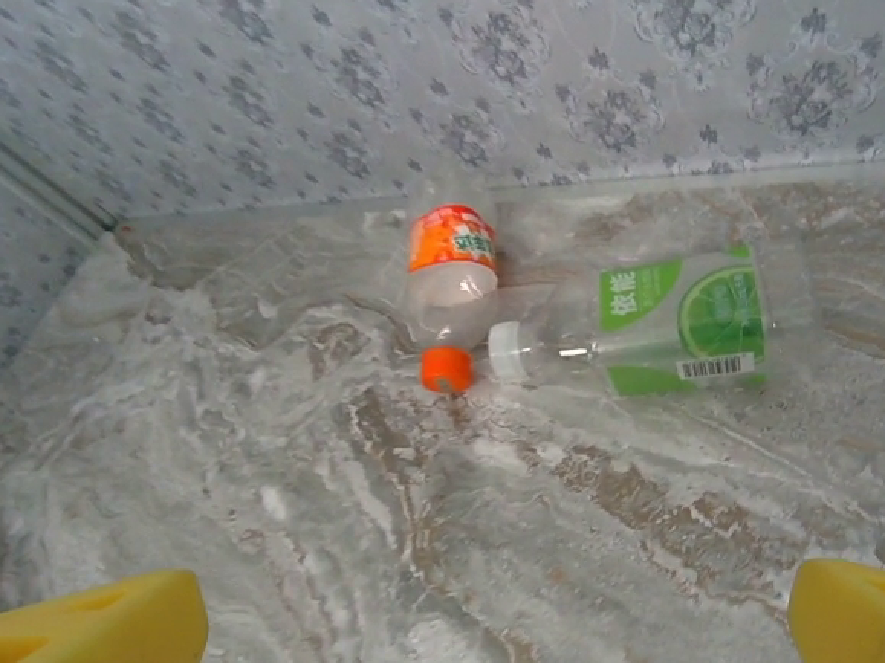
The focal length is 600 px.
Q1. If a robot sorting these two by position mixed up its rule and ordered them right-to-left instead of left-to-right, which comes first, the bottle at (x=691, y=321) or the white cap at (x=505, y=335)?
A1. the bottle

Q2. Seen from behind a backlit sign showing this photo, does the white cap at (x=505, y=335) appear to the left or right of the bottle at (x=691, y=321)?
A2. right

